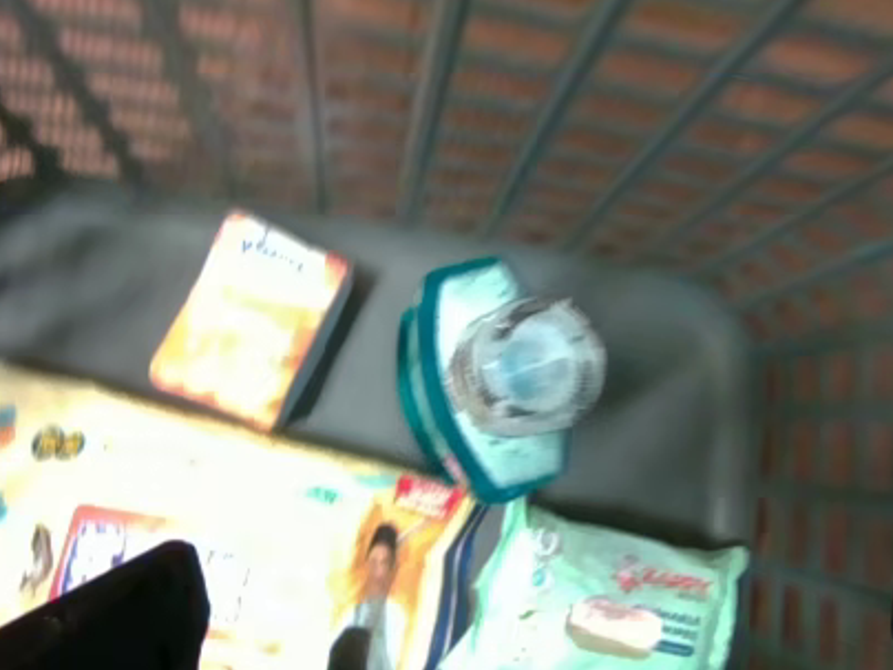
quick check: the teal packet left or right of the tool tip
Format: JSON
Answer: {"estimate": "right"}
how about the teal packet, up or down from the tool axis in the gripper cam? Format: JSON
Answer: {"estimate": "down"}
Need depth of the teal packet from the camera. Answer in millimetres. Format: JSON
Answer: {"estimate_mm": 301}
